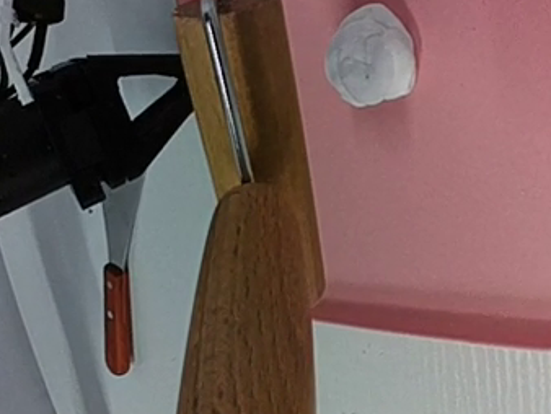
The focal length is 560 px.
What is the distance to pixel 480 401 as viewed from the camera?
27.3cm

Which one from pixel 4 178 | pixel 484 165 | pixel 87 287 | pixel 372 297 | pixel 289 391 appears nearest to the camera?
pixel 289 391

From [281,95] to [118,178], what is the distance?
0.156 meters

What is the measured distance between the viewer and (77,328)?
1.886 feet

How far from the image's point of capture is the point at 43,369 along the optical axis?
70.2cm

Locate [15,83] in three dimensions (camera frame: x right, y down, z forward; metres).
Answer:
(-0.134, -0.063, 0.265)

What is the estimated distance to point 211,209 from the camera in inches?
14.51

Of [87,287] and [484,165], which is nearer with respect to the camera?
[484,165]

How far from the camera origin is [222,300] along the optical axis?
0.112m

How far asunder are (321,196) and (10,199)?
164 mm

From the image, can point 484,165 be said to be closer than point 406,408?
Yes

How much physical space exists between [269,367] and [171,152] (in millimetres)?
295

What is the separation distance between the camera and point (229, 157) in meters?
0.151

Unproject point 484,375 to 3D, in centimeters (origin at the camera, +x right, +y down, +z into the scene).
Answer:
(10.8, 8.7, 26.7)

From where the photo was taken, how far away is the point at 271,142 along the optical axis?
152mm

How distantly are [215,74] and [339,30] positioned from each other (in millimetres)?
115

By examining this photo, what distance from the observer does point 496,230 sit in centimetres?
24.2

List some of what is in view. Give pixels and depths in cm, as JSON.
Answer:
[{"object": "pink board", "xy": [465, 198], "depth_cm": 24.8}, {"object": "rolling pin", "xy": [245, 326], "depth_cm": 10.6}]
